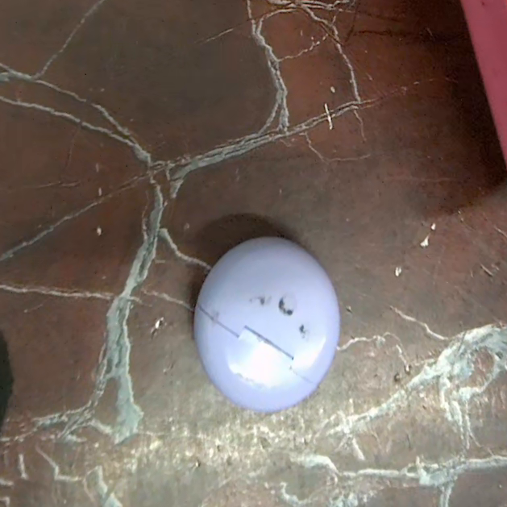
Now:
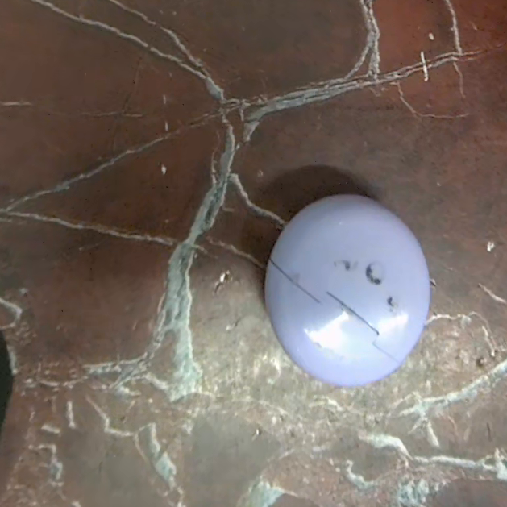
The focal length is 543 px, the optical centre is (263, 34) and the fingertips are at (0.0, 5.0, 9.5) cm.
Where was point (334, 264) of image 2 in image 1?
[250, 301]
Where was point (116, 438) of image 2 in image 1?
[65, 483]
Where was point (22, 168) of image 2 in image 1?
out of view
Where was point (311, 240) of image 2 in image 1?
[230, 281]
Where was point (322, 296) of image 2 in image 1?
[240, 330]
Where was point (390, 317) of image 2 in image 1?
[303, 344]
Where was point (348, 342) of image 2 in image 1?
[266, 370]
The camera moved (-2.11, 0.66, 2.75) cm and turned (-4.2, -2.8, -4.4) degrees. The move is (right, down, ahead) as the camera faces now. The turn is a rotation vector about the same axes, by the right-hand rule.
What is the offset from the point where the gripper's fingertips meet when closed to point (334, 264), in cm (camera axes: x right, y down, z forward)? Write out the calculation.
Same point in image 1: (250, 301)
Lens distortion: small
Without the rotation = (250, 301) rotated by (4.2, 2.8, 4.4) degrees = (258, 252)
Shift in x = 258 - 334 = -76 px
Pixels from centre = 258 - 263 = -5 px
Depth = (focal length * move right - pixels from centre * move ahead) / shift = (543 * (-2.11) - (-5) * 2.75) / (-76) = (-1145.73 - (-13.75)) / (-76) = -1131.98 / (-76) = 14.9 cm
Right of the camera ≈ 2.0 cm
Down from the camera ≈ 6.0 cm
From the fingertips = (right, down, depth) - fingertips = (2.0, 6.0, 14.9) - (0.0, 5.0, 9.5) = (2.0, 1.0, 5.4) cm
Between the fingers? no
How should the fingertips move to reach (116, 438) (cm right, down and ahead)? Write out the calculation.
Same point in image 1: (65, 483)
Lens distortion: small
Without the rotation = (65, 483) rotated by (4.2, 2.8, 4.4) degrees = (74, 399)
Shift in x = 74 - 116 = -42 px
Pixels from centre = 74 - 263 = -189 px
Depth = (focal length * move right - pixels from centre * move ahead) / shift = (543 * (-2.11) - (-189) * 2.75) / (-42) = (-1145.73 - (-519.75)) / (-42) = -625.98 / (-42) = 14.9 cm
Right of the camera ≈ -4.1 cm
Down from the camera ≈ 10.4 cm
From the fingertips = (right, down, depth) - fingertips = (-4.1, 10.4, 14.9) - (0.0, 5.0, 9.5) = (-4.1, 5.4, 5.4) cm
Between the fingers? no
